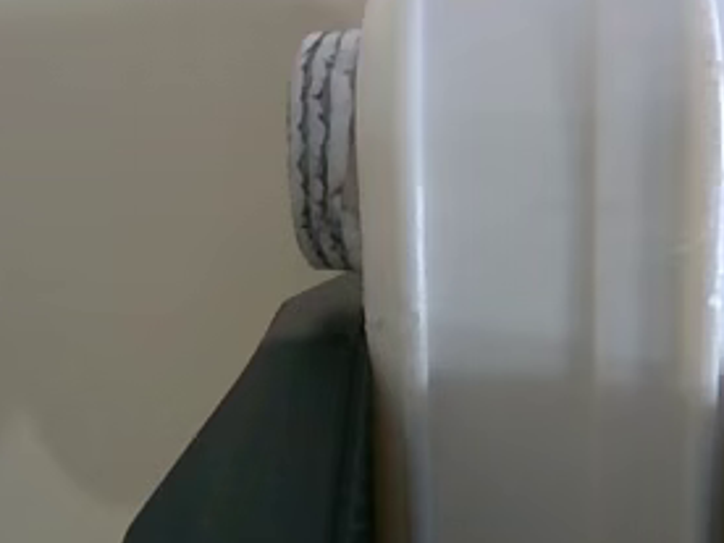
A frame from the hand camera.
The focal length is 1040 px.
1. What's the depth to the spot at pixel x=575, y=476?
The depth is 6.8 centimetres.
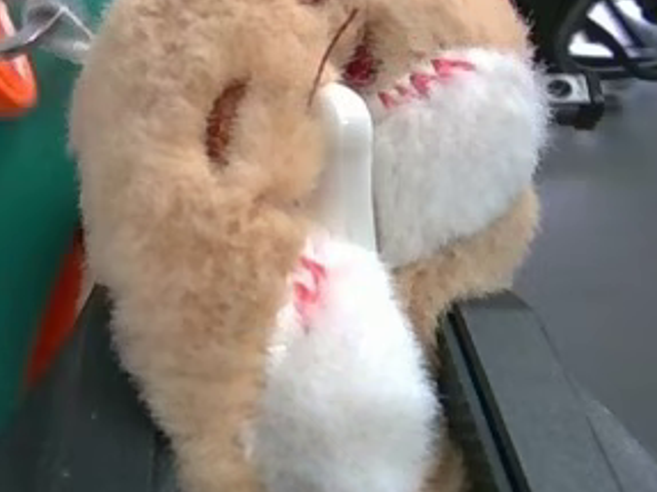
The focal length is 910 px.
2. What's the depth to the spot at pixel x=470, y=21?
The depth is 8.2 centimetres.
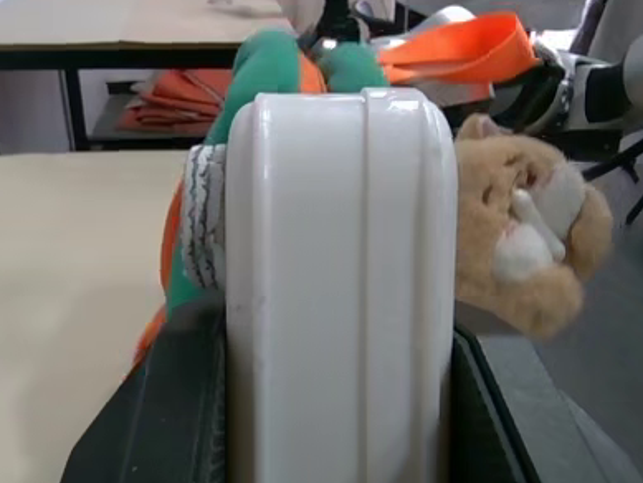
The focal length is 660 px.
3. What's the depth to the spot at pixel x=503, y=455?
The depth is 6.2 centimetres.
